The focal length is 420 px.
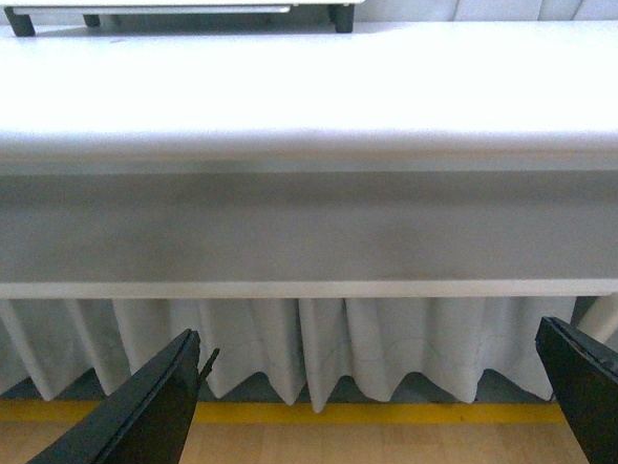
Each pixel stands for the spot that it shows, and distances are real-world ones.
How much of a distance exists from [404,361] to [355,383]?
11.6cm

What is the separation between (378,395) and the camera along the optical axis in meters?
0.86

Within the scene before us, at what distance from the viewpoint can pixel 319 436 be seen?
82.6 centimetres

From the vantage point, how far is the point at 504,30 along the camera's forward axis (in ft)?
1.62

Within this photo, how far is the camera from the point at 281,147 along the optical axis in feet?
0.78

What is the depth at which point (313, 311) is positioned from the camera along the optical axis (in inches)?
29.65

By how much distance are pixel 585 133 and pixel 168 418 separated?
0.25m

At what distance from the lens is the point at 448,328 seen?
79.7 centimetres

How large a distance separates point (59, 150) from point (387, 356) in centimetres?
74.1

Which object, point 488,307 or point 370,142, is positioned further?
point 488,307

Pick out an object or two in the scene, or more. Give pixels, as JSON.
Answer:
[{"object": "white table", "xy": [327, 97]}]

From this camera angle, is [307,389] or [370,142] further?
[307,389]

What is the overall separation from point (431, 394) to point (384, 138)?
30.38 inches

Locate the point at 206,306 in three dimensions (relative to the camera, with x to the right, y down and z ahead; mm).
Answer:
(-190, 137, 777)

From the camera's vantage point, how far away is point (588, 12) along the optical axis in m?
0.54

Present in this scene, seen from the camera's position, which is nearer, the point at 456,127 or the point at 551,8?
the point at 456,127

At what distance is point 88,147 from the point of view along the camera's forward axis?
243 mm

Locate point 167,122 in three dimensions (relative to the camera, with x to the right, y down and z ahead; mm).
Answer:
(-80, -62, 239)
